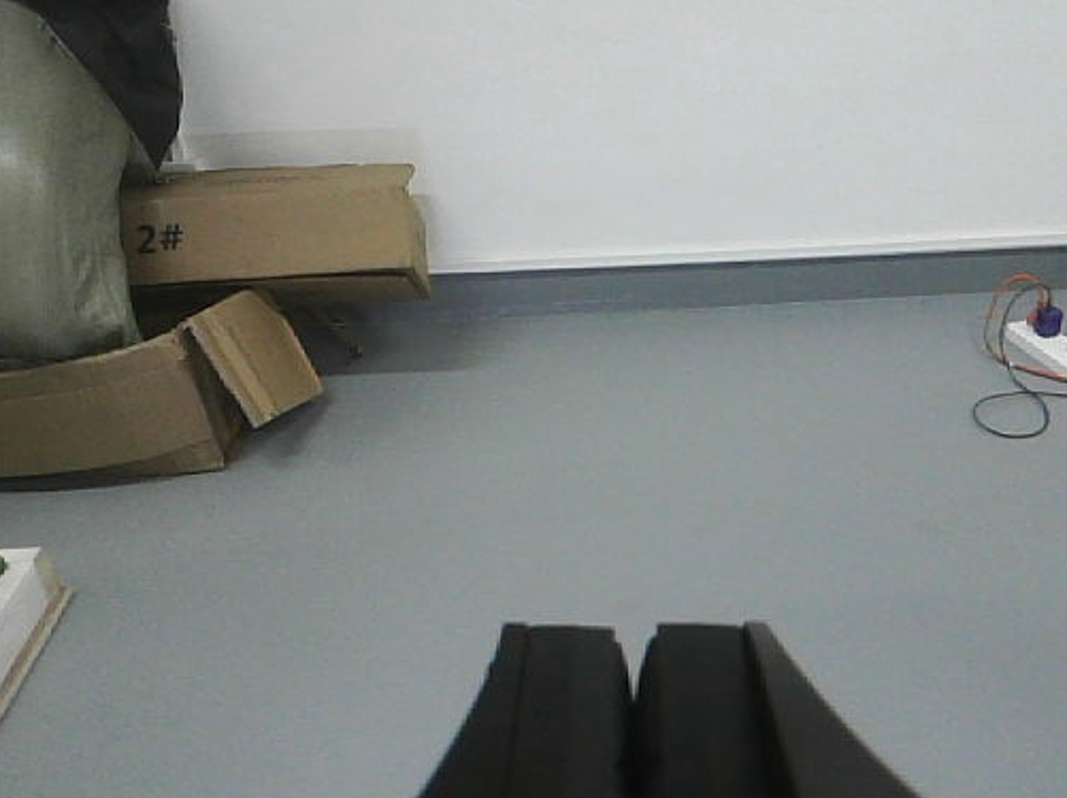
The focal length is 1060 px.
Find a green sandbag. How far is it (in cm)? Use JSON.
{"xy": [41, 137], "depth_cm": 164.2}
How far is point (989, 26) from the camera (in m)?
2.036
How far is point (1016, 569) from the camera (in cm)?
154.6
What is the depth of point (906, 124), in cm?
213.3
